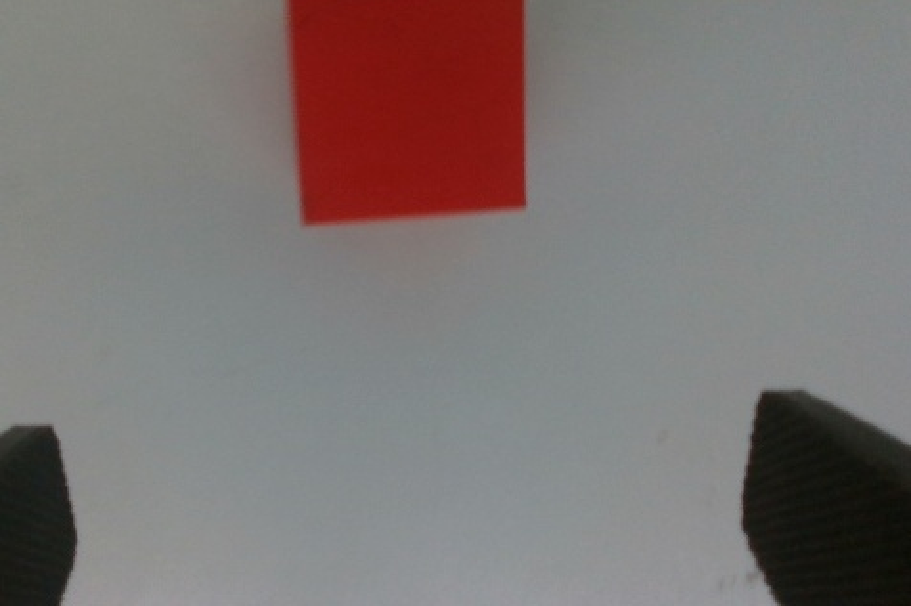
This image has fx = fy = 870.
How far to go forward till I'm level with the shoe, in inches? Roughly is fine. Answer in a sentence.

I don't see the shoe anywhere in the frame.

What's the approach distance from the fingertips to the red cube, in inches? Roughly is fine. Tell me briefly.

Still 3 inches.

